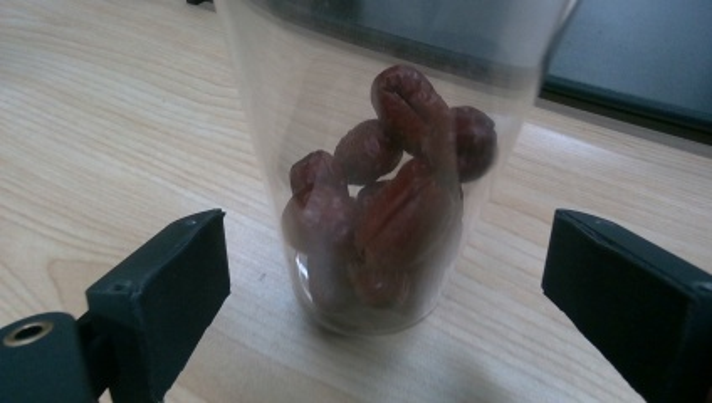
Input: Which is farther out, pixel x=188, y=308 or pixel x=284, y=271? Reply in plain English.
Output: Pixel x=284, y=271 sits farther back.
Input: Q: distance between pixel x=188, y=308 and pixel x=284, y=271? Answer in millimetres. Reply in plain English.
Output: Looks like 71 millimetres.
Input: Quick one: depth of pixel x=630, y=193? Answer in millimetres. Reply in plain English.
Output: It's roughly 169 millimetres from the lens.
Input: From this vantage point, how far off is pixel x=26, y=313? Answer in millimetres. Reply in plain English.
Output: 133 millimetres from the camera.
Input: How far does pixel x=26, y=313 sit from pixel x=42, y=73? Answer in millimetres. Reply in plain English.
Output: 172 millimetres
